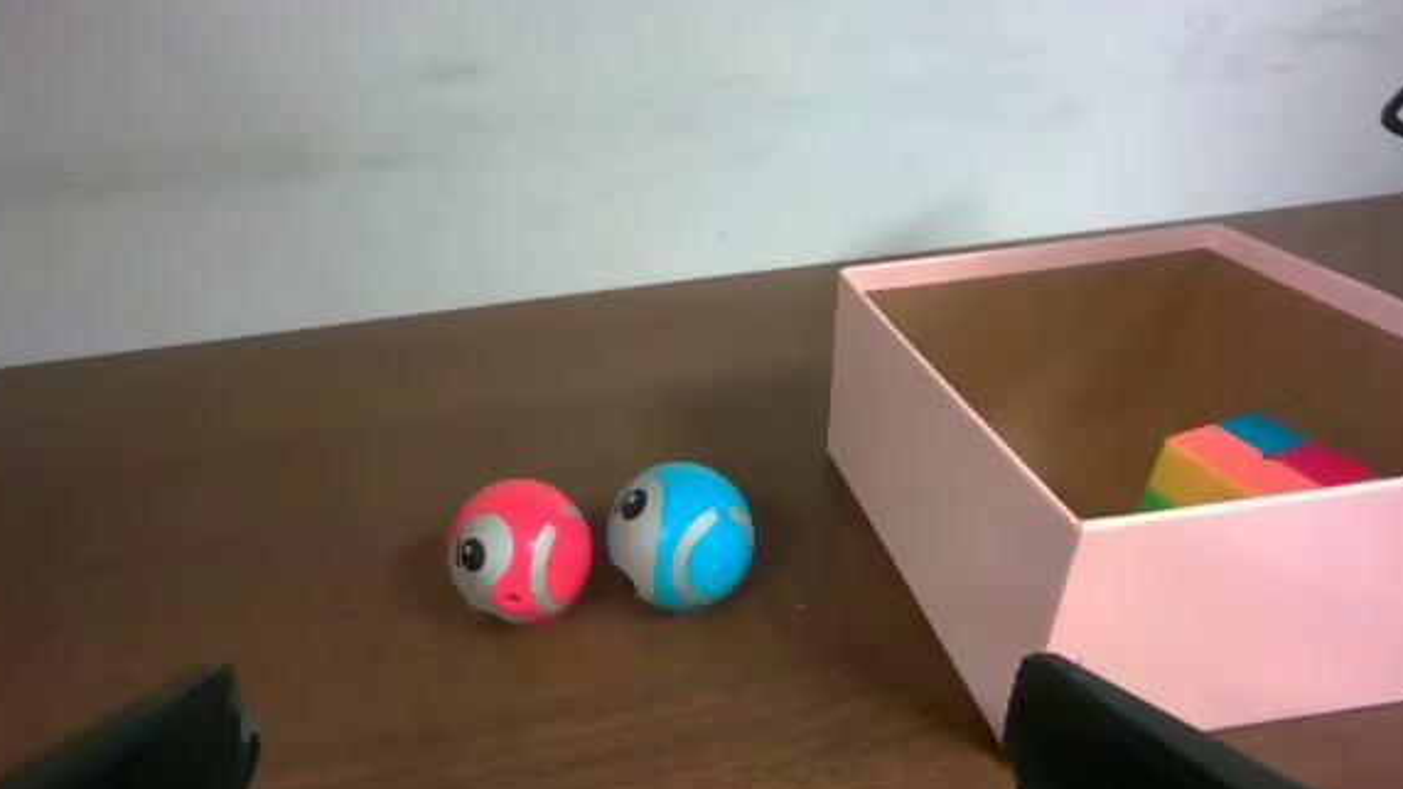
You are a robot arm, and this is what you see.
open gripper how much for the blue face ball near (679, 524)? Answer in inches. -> 2 inches
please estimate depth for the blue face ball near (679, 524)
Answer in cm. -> 30 centimeters
